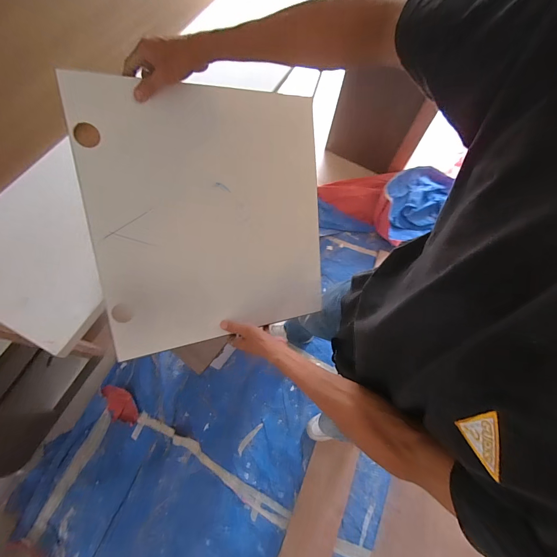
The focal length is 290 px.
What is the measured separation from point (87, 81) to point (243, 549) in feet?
4.76

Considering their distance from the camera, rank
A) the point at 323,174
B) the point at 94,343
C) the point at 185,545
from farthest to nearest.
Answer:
the point at 323,174 > the point at 94,343 > the point at 185,545

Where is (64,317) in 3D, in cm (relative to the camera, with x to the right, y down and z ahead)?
(-44.9, 8.2, 61.8)

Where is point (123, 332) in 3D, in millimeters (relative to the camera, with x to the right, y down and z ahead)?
(-275, 95, 521)

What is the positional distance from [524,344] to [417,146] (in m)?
1.64

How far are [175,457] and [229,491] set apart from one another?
25.2cm

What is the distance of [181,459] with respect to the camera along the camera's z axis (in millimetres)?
1194

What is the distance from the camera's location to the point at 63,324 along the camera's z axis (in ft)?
2.00

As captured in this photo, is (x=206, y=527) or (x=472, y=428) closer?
(x=472, y=428)

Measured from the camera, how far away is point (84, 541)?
110.6 cm

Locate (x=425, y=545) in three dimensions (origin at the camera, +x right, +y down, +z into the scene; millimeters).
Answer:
(461, 835, 922)

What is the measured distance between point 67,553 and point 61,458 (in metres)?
0.33

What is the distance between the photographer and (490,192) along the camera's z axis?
21.2 centimetres

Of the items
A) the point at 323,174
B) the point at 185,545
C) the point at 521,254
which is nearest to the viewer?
the point at 521,254

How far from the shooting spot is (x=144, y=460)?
1190mm

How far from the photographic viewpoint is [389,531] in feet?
3.51

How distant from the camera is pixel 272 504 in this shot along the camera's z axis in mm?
1146

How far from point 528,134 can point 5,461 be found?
165.1cm

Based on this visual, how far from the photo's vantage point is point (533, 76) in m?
0.18

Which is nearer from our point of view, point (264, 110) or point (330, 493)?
point (264, 110)

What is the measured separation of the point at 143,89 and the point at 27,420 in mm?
1234

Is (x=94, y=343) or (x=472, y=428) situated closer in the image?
(x=472, y=428)

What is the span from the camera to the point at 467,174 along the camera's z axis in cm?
25.5
